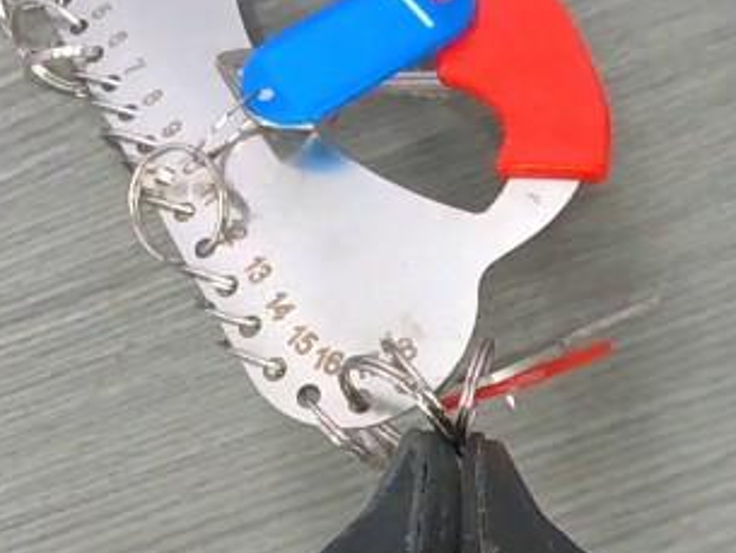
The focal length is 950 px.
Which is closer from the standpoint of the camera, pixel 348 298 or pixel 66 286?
pixel 348 298

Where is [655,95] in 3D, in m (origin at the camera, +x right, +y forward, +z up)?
(0.065, 0.210, 0.041)

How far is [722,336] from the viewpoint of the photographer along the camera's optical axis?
0.20 m

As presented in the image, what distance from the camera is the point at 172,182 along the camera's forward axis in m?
0.19

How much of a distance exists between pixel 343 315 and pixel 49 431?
10.0 cm

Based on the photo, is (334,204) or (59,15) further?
(59,15)

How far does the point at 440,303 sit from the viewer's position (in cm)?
16.6

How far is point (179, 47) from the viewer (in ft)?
0.69

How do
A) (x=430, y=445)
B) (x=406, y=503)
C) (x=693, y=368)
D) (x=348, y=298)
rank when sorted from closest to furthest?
(x=406, y=503) → (x=430, y=445) → (x=348, y=298) → (x=693, y=368)

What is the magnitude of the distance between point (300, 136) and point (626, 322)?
8.3cm

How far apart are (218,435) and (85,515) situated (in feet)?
0.12

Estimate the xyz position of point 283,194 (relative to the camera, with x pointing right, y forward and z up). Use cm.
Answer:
(-1.5, 18.1, 1.5)

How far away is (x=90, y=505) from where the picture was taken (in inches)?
9.07

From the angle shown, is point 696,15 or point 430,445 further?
point 696,15

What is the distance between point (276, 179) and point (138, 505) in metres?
0.09

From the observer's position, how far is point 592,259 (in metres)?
0.21

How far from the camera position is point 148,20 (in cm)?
21.6

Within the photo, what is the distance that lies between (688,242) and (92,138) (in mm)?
141

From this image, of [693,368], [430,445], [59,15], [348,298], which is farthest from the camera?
[59,15]

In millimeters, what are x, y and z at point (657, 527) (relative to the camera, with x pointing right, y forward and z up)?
(65, 205, -57)

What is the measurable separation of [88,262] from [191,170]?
60 mm

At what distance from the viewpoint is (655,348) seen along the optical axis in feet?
0.68

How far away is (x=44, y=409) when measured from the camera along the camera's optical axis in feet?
0.77
